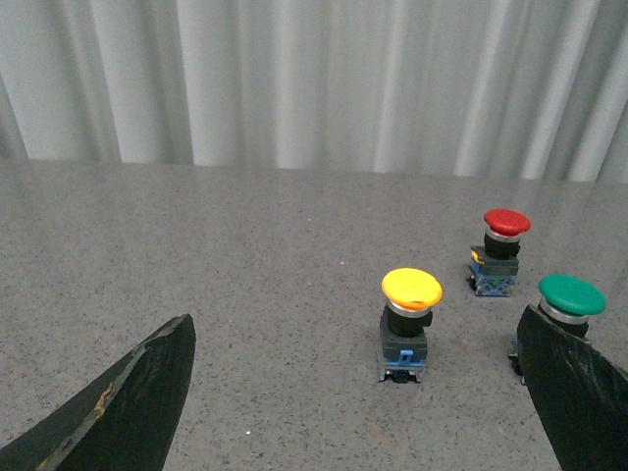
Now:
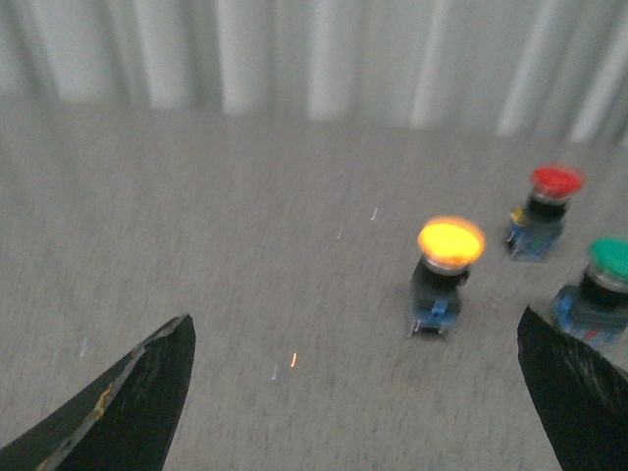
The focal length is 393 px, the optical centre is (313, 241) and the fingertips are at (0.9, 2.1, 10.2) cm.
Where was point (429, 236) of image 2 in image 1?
[390, 282]
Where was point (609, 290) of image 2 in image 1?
[563, 322]
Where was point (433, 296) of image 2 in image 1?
[400, 339]
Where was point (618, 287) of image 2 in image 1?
[570, 319]
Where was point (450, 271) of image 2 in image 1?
[416, 313]
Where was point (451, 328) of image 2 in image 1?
[422, 368]
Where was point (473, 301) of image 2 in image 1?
[442, 339]
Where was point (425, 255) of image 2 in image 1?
[390, 300]
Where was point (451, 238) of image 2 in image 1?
[413, 283]
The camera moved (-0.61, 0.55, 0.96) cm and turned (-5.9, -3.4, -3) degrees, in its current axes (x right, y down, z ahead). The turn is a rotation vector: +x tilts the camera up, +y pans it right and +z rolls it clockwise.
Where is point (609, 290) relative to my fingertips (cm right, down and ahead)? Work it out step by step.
Match in image 1: (563, 322)
Lens distortion: small
Without the rotation = (563, 322) rotated by (5.9, 3.4, 3) degrees = (588, 297)
Parallax in x = 588 - 609 = -21 px
Pixels from centre = 588 - 313 = 275 px
Depth = (focal length * move right - pixels from centre * move ahead) / parallax = (393 * (-0.61) - 275 * 0.96) / (-21) = (-239.73 - 264) / (-21) = -503.73 / (-21) = 24.0 cm
Right of the camera: about 18.3 cm
Down from the camera: about 3.1 cm
From the fingertips = (right, down, depth) - fingertips = (18.3, 3.1, 24.0) - (0.9, 2.1, 10.2) = (17.4, 1.0, 13.8) cm
If I closed now, would that point be between the fingertips? no
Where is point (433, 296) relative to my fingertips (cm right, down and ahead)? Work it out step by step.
Match in image 1: (400, 339)
Lens distortion: small
Without the rotation = (400, 339) rotated by (5.9, 3.4, 3) degrees = (419, 303)
Parallax in x = 419 - 433 = -14 px
Pixels from centre = 419 - 313 = 106 px
Depth = (focal length * move right - pixels from centre * move ahead) / parallax = (393 * (-0.61) - 106 * 0.96) / (-14) = (-239.73 - 101.76) / (-14) = -341.49 / (-14) = 24.4 cm
Right of the camera = (x - centre x) * depth / focal length = (433 - 313) * 24.4 / 393 = 7.5 cm
Down from the camera = (y - centre y) * depth / focal length = (296 - 241) * 24.4 / 393 = 3.4 cm
From the fingertips = (right, down, depth) - fingertips = (7.5, 3.4, 24.4) - (0.9, 2.1, 10.2) = (6.6, 1.3, 14.2) cm
If I closed now, would that point be between the fingertips? no
